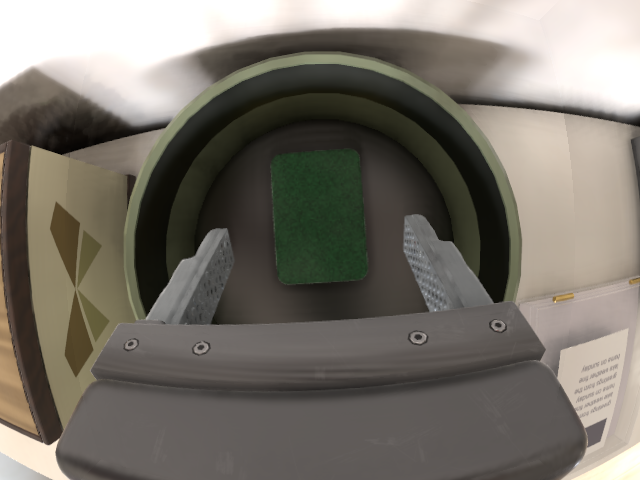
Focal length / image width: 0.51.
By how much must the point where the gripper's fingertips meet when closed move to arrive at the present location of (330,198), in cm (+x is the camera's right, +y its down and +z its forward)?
(0.9, -2.9, 6.3)

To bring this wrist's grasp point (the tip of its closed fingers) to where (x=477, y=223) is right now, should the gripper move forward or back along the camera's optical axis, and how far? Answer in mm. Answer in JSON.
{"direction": "forward", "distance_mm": 40}

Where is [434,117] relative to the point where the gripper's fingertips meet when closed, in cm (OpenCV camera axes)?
(7.2, -7.5, 1.7)

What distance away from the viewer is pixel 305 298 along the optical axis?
25.7 centimetres

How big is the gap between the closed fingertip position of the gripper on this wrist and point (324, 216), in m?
0.065

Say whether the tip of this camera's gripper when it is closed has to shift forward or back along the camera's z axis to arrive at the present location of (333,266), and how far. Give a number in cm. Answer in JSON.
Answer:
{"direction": "forward", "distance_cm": 6.3}

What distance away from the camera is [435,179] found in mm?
249

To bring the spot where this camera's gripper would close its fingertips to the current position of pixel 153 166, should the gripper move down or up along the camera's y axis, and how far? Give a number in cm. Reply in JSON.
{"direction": "up", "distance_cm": 4.3}

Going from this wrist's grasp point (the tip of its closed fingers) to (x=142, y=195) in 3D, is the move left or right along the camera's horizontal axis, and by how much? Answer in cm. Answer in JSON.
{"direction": "left", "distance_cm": 10.3}

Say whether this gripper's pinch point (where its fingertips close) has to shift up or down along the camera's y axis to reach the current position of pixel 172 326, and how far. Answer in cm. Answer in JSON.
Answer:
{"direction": "down", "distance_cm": 2.3}

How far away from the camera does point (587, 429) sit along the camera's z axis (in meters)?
0.220

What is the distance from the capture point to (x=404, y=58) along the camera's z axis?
0.205m

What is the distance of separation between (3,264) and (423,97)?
0.872ft

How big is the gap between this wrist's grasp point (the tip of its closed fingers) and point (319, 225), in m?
0.064

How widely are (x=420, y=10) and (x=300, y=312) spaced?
23.1 cm

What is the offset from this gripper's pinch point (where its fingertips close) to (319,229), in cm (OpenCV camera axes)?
(0.1, -0.7, 6.3)

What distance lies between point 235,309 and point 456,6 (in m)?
0.268

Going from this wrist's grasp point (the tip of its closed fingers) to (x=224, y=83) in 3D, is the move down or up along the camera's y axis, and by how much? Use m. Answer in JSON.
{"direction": "up", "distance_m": 0.090}

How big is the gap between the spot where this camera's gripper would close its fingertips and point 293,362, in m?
0.102

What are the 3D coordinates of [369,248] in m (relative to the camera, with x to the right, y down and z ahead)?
(0.039, 0.007, 0.255)
